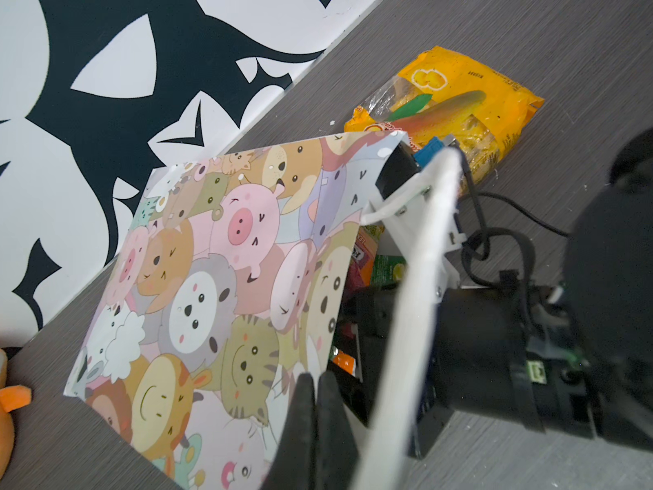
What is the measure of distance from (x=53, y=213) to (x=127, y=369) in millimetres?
288

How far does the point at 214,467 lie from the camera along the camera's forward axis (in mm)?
156

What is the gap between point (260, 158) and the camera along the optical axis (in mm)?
213

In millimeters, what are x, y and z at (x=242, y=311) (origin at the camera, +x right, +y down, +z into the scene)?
(-56, 41, 180)

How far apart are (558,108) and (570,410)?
1.022 feet

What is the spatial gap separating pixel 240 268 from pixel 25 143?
0.332 metres

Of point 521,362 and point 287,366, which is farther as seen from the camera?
point 287,366

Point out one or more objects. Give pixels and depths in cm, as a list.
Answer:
- paper bag (209, 276): 20.4 cm

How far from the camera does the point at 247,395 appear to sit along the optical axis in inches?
6.28

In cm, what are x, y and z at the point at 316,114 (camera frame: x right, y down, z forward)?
(-1.6, -17.9, 39.4)

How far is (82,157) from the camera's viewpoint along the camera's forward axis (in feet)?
1.111

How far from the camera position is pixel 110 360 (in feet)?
0.757

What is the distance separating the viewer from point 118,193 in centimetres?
39.3

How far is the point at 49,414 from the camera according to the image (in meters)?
0.358

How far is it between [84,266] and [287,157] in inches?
17.40

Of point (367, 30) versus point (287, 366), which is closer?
point (287, 366)

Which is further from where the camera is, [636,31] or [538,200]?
[636,31]

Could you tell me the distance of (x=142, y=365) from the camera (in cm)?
21.1
